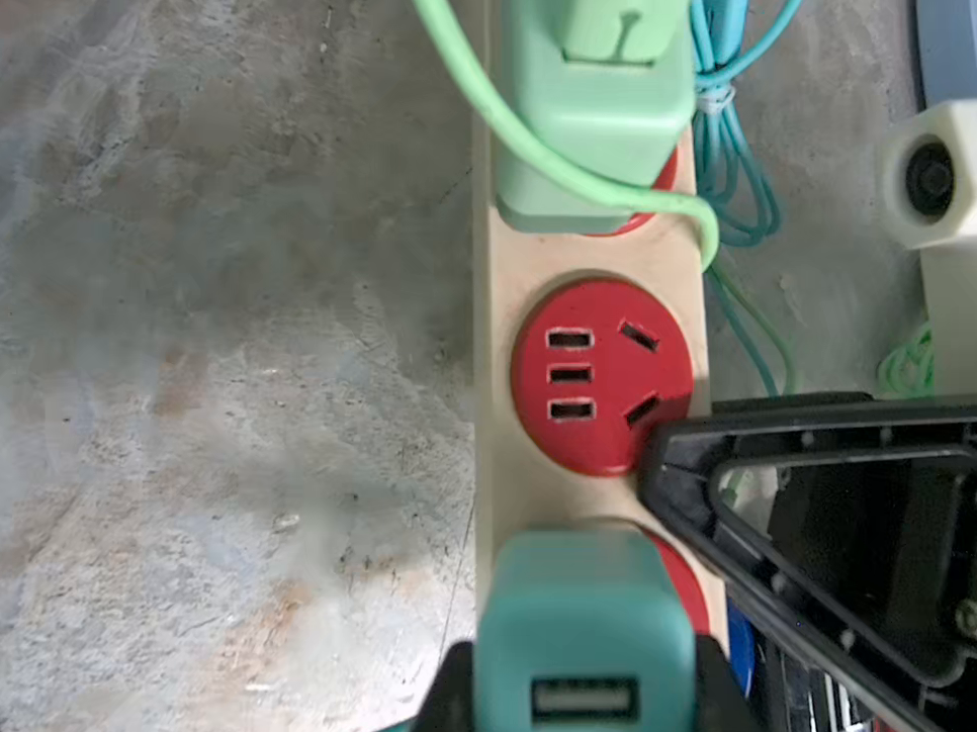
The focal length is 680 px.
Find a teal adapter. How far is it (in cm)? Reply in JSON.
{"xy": [585, 654], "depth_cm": 8.2}
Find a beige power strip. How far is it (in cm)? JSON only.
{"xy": [530, 494], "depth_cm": 13.2}
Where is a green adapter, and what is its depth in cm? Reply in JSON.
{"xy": [611, 115], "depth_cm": 9.8}
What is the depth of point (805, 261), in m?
0.290
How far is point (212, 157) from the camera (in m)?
0.177
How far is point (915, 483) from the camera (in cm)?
14.7
